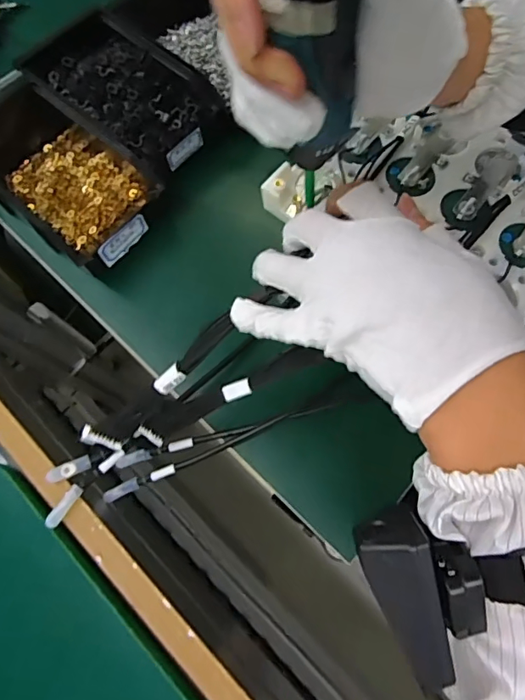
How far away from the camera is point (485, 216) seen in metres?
0.30

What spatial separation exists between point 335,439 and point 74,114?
1.215ft

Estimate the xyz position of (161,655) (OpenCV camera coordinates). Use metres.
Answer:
(-0.062, 0.190, 0.356)

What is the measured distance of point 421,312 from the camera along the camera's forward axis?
0.23m

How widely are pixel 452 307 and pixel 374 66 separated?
0.367 feet

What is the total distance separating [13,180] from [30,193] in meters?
0.03

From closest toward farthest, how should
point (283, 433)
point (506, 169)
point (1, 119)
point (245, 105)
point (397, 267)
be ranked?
point (245, 105), point (397, 267), point (506, 169), point (283, 433), point (1, 119)

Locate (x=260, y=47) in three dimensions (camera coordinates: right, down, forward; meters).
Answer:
(0.000, -0.112, 0.173)

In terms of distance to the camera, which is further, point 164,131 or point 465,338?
point 164,131

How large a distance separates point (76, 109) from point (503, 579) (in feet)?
1.56

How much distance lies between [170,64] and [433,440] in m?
0.42

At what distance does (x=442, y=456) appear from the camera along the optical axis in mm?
230

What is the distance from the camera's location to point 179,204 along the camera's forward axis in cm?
49.1

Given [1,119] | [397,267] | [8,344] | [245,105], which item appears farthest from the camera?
[8,344]

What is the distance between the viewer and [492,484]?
8.55 inches

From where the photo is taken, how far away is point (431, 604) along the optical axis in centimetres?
21.8

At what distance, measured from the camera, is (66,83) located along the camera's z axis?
1.530 feet

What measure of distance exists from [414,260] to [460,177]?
113 millimetres

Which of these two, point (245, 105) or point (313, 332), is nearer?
point (245, 105)

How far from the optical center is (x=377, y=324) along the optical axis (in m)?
0.24

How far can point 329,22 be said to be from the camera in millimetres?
165

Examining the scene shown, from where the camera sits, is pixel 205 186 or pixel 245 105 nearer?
pixel 245 105

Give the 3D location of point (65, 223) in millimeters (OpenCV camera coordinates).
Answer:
(-183, -126, 483)
